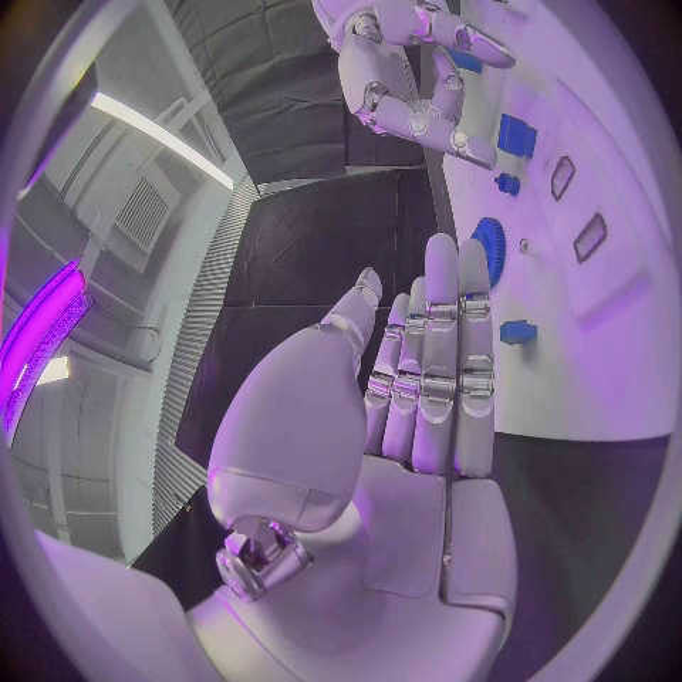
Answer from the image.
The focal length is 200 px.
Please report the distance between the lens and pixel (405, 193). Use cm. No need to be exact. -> ~87cm
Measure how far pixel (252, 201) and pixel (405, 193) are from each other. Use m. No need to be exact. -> ~1.44m
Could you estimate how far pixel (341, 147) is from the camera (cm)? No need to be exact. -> ~93cm
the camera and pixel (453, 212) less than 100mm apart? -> no
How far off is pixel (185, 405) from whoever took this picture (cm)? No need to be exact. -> ~109cm
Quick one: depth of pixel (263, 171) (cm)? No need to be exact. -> ~115cm
